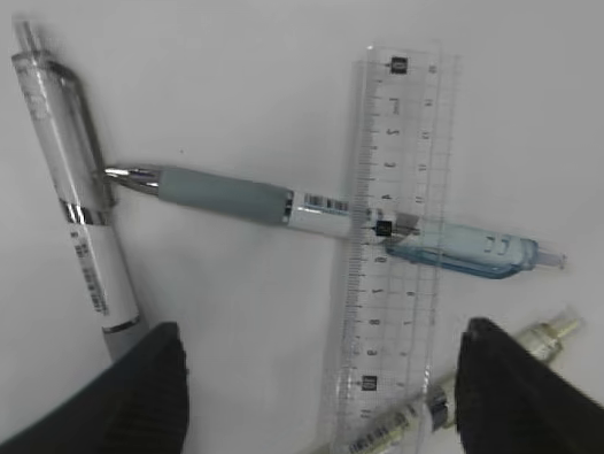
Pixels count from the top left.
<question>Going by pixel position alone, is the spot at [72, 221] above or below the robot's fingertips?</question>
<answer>above</answer>
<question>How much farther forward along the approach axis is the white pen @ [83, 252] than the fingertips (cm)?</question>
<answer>about 5.1cm</answer>
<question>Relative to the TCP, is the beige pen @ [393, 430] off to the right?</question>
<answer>yes</answer>
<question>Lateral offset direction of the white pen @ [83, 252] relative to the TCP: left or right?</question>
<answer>left</answer>
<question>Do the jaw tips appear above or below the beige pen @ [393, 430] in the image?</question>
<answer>above</answer>
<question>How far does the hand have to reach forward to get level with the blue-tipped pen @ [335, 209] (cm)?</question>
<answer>about 6.3cm</answer>
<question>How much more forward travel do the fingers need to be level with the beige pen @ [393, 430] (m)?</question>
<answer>about 0.041m</answer>
